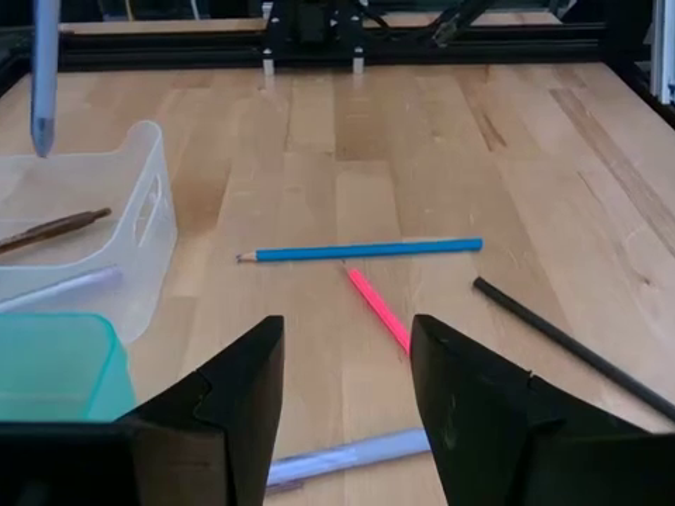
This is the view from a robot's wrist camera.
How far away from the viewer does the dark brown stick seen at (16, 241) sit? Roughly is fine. Around 32 centimetres
